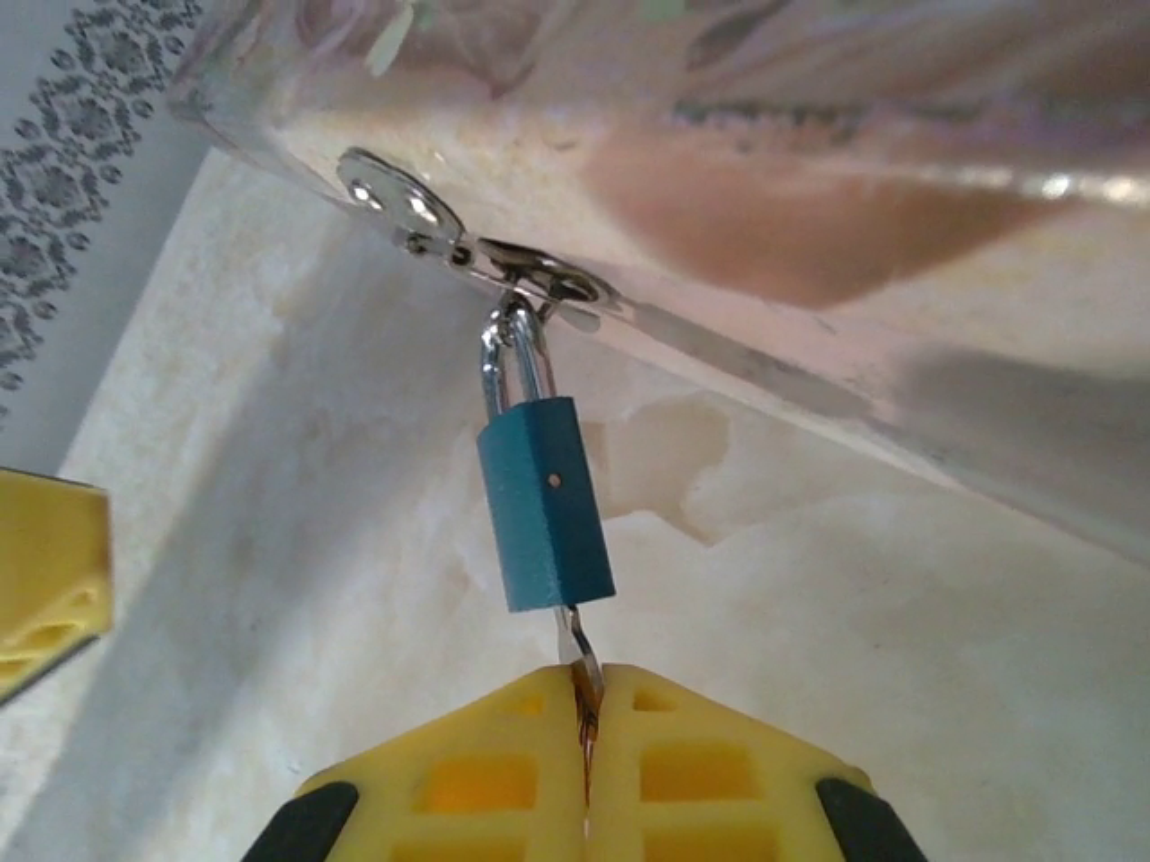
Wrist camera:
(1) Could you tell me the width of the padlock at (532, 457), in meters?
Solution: 0.014 meters
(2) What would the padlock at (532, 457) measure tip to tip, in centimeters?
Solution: 3.9 centimeters
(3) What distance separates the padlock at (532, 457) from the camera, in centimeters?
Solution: 8.6 centimeters
